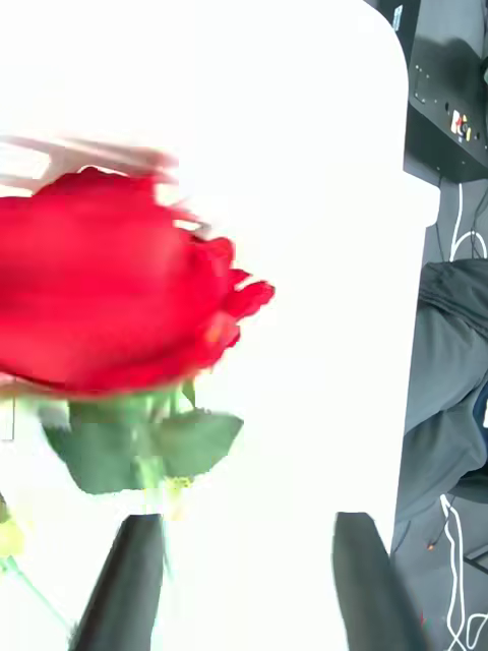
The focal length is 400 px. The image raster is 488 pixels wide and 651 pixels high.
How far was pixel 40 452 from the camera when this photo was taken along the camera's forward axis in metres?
0.20

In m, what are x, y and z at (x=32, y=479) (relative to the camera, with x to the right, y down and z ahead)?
(-0.101, 0.075, 0.194)

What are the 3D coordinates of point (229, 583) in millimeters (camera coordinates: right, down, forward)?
(-6, 162, 250)

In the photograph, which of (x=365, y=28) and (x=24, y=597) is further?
(x=365, y=28)

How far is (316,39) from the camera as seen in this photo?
0.27 m

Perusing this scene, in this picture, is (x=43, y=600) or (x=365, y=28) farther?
(x=365, y=28)

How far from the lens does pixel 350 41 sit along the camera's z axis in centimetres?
29.1

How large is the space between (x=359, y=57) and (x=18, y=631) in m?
0.41

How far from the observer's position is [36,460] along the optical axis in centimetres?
19.4

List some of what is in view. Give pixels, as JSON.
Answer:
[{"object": "red flower", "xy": [111, 295]}]

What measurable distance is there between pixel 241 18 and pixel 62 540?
1.012 feet

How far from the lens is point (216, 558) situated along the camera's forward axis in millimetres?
246

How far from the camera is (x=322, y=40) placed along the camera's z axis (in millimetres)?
275

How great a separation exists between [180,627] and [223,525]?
0.06 metres

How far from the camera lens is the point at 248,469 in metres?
0.24

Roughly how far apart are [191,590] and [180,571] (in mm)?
16

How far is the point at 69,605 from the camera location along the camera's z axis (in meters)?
0.21
